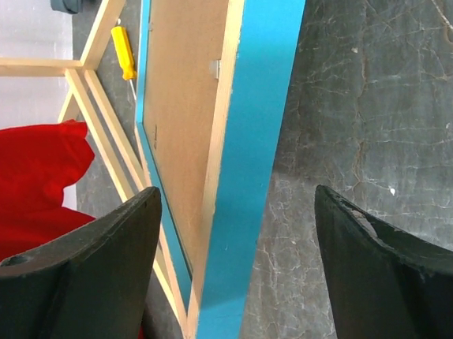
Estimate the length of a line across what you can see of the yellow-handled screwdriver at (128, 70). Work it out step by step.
Actual span ≈ 9.0 cm
Opposite edges: (116, 26), (135, 95)
Span in pixels = √((135 − 116)² + (95 − 26)²) = 72 px
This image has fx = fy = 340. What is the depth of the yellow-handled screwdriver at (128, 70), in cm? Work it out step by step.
Depth = focal length × actual span ÷ span in pixels = 340 × 9.0 ÷ 72 = 42.5 cm
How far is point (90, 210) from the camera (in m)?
0.613
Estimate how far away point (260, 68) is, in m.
0.105
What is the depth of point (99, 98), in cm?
48.9
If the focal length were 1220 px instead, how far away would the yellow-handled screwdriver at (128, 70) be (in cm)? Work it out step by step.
Depth = focal length × actual span ÷ span in pixels = 1220 × 9.0 ÷ 72 = 152.5 cm
